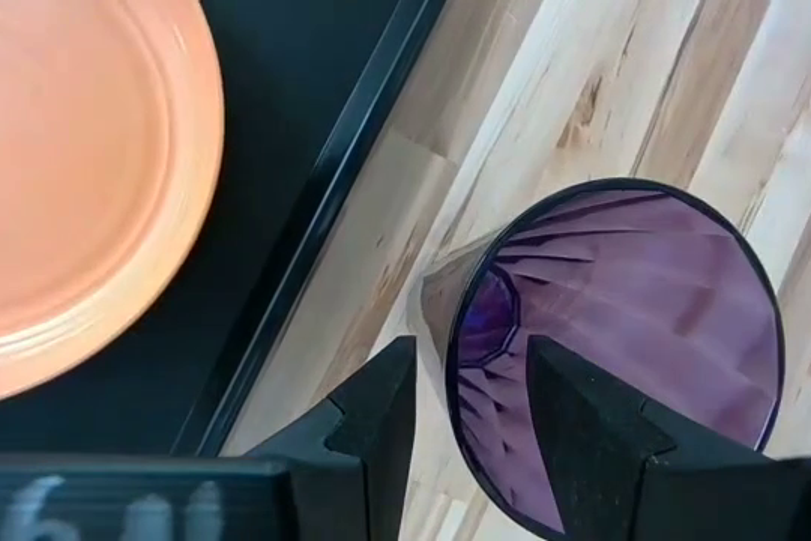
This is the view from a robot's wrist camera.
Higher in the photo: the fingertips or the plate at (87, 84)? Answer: the plate at (87, 84)
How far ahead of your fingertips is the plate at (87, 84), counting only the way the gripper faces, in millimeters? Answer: 146
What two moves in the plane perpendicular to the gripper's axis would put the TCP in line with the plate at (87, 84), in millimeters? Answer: 173 to the left, 62 up
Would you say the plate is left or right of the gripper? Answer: left
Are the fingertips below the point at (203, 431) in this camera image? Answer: no
